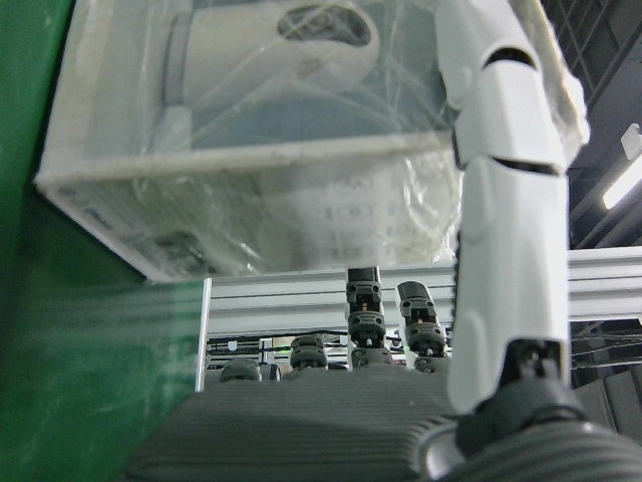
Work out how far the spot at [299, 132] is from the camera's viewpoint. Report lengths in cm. The camera is 12.2 centimetres from the spot at [299, 132].
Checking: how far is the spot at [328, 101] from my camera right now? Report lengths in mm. Estimated at 123 millimetres.
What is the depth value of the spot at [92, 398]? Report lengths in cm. Depth: 14.7 centimetres.
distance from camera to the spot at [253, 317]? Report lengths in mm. Looks like 433 millimetres.
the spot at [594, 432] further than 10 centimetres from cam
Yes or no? no
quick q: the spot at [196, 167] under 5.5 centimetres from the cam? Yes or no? no
